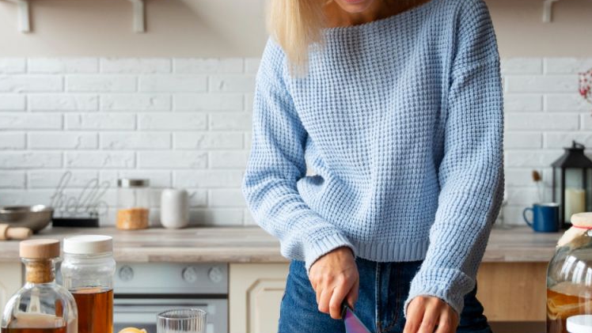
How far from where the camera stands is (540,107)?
348 cm

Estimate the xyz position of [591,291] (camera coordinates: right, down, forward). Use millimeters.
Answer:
(405, 172, 1221)

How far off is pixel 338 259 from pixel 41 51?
2.35 meters

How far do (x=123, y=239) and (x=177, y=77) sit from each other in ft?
2.41

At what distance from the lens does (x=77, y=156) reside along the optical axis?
3.60 meters

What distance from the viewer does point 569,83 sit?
11.4ft

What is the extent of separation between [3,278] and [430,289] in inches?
76.8

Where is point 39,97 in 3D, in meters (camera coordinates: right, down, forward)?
(-1.00, -0.27, 3.58)

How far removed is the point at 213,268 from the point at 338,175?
1.25m

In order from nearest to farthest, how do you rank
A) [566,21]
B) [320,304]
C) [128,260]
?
[320,304]
[128,260]
[566,21]

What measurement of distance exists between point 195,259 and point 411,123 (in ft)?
4.58

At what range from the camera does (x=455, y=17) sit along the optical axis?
1705mm

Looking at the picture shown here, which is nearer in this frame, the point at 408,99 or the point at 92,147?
the point at 408,99

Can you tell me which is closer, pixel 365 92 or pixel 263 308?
pixel 365 92

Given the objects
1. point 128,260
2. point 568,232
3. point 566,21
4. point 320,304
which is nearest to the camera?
point 568,232

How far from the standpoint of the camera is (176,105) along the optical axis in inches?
141

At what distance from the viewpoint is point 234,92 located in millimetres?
3560

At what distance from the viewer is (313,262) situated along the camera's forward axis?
5.23 feet

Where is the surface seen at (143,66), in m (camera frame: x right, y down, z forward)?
(-0.60, -0.39, 3.57)

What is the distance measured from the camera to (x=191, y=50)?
356 cm

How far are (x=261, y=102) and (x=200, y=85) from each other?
66.9 inches

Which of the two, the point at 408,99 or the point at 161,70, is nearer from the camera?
the point at 408,99

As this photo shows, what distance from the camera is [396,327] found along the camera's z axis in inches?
68.8
